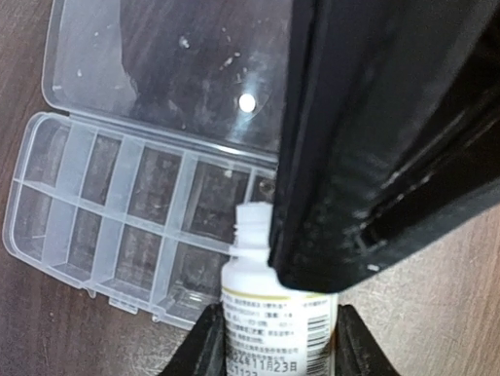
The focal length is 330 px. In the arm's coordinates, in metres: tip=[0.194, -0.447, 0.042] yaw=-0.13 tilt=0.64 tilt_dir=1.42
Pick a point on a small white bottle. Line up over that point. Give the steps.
Small white bottle: pixel (279, 326)
Going straight down, the gripper lands at: (279, 322)
Offset right in the image ≈ -0.001 m
Offset up in the image ≈ 0.006 m
Image right, in the arm's axes = (cos(yaw), sin(yaw)) = (cos(-0.13), sin(-0.13)) = (0.992, -0.130)
Image up, in the arm's axes = (-sin(yaw), cos(yaw)) = (0.130, 0.992)
Move = offset right × image right + offset up × image up = -0.001 × (0.992, -0.130) + 0.006 × (0.130, 0.992) = (0.000, 0.006) m
Target = tip + move = (0.194, -0.447) + (0.000, 0.006) = (0.194, -0.441) m
Distance to move = √(0.000² + 0.006²) = 0.006 m
Lined up before the move (within 0.02 m)? 0.006 < 0.02, so yes
